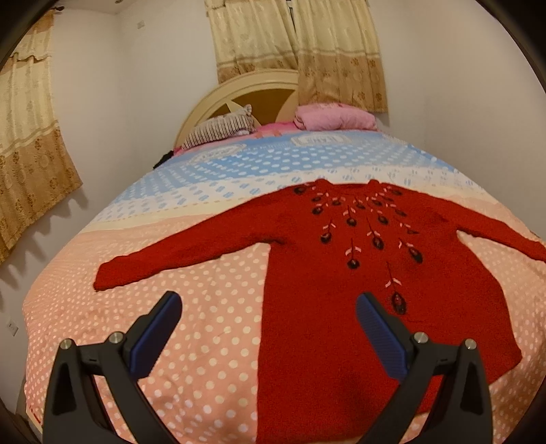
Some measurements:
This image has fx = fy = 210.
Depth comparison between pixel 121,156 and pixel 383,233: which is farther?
Pixel 121,156
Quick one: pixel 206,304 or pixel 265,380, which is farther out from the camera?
Pixel 206,304
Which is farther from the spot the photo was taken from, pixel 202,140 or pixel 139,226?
Pixel 202,140
